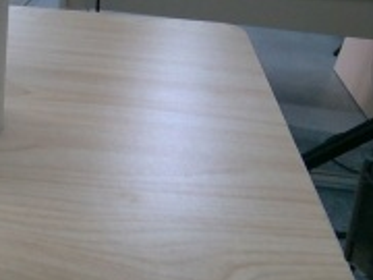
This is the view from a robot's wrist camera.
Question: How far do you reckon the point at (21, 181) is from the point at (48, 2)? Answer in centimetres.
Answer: Approximately 262.5 cm.

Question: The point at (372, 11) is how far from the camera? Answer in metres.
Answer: Approximately 1.554 m.

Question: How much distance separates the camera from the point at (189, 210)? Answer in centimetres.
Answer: Approximately 22.0 cm.

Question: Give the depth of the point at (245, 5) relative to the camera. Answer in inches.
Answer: Approximately 60.0 in.

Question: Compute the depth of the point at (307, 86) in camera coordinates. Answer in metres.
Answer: Approximately 2.034 m.

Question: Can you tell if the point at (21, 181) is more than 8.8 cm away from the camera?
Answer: Yes.

